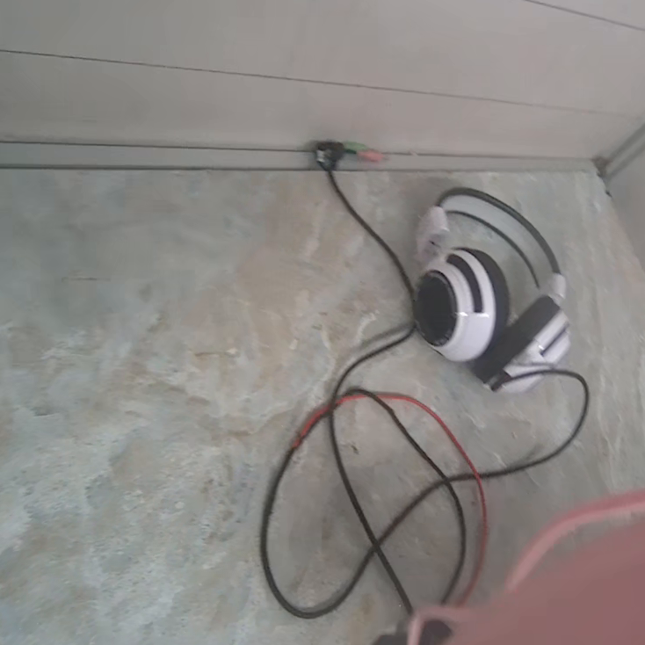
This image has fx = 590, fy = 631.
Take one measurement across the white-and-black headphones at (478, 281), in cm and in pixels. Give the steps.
Real span ~ 19.3 cm
Edges: (417, 228), (564, 357)
Span in pixels = sqrt((564 - 417)**2 + (357 - 228)**2) = 196 px
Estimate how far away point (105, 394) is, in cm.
43.0
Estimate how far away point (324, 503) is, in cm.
47.6
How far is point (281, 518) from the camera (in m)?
0.46
